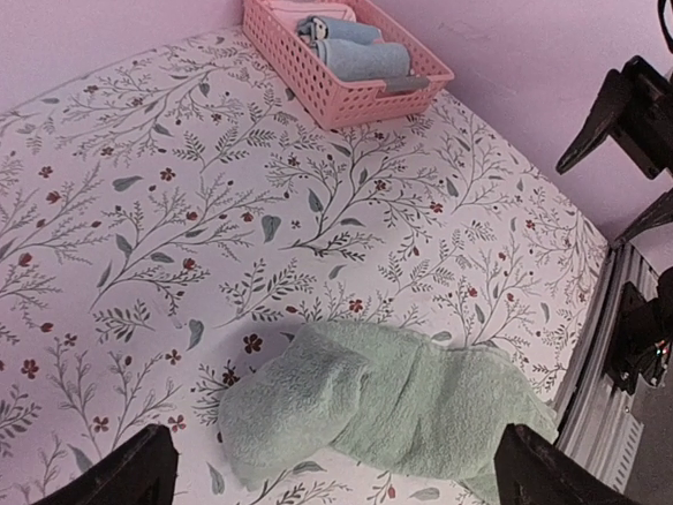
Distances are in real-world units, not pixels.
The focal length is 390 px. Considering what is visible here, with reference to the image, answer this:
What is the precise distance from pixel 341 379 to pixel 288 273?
160mm

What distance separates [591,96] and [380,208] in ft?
1.425

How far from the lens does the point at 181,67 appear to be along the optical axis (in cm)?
47.5

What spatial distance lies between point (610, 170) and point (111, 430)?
30.23 inches

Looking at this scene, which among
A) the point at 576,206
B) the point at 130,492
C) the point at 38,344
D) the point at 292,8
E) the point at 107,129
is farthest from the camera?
the point at 576,206

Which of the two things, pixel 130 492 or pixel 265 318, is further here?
pixel 265 318

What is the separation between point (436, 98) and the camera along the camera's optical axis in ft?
2.007

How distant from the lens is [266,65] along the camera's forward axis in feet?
1.729

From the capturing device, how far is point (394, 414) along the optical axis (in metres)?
0.318

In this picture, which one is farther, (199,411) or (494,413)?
(494,413)

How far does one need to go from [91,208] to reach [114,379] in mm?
172

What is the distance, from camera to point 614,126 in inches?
9.24

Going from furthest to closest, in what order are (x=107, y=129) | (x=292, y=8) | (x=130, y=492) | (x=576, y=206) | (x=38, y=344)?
1. (x=576, y=206)
2. (x=292, y=8)
3. (x=107, y=129)
4. (x=38, y=344)
5. (x=130, y=492)

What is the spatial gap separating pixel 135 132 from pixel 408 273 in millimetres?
346

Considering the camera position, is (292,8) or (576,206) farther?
(576,206)

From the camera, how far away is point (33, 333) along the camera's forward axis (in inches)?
10.27

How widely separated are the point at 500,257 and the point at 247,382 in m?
0.341

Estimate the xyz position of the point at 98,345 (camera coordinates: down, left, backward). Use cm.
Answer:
(7.6, 19.6, -27.8)

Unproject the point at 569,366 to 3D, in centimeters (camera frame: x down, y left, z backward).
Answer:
(13.8, -28.5, -40.8)

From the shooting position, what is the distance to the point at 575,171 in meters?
0.603

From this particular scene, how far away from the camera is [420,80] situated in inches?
18.43

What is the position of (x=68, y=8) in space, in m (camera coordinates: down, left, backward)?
(-0.292, 0.320, -0.331)

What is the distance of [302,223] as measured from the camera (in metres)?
0.400
